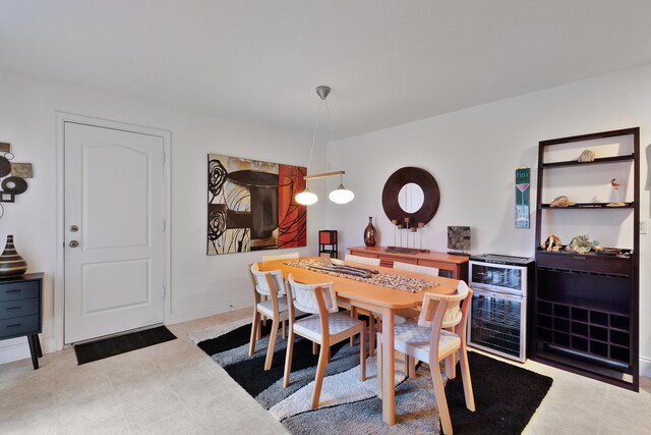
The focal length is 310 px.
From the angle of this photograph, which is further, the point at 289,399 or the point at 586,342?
the point at 586,342

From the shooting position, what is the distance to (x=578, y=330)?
2.63 m

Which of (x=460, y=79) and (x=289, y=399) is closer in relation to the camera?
(x=289, y=399)

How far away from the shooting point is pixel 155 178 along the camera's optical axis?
339 centimetres

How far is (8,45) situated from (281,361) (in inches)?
121

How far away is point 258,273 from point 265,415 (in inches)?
38.3

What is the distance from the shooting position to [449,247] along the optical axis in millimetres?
3572

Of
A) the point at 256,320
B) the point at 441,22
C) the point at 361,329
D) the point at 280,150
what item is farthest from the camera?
the point at 280,150

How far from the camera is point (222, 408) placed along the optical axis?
2.03 metres

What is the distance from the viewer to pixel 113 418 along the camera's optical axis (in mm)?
1931

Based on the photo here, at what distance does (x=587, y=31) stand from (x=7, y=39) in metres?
3.86

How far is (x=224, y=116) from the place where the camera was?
3832 millimetres

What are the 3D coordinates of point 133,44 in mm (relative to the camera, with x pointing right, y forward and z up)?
(-1353, 2199, 1220)

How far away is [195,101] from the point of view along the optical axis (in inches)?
131

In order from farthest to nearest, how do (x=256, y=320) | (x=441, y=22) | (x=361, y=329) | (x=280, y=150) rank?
1. (x=280, y=150)
2. (x=256, y=320)
3. (x=361, y=329)
4. (x=441, y=22)

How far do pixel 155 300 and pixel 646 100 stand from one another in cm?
487

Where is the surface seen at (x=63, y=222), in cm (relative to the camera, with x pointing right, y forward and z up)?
(-241, 287, -5)

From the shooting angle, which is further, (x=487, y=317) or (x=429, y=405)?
(x=487, y=317)

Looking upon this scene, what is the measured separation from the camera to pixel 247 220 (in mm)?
4105

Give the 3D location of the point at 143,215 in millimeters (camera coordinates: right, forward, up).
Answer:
(-1944, 3338, 22)

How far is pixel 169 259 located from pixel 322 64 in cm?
262

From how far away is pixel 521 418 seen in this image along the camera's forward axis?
75.4 inches

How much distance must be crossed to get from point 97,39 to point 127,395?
8.07 feet
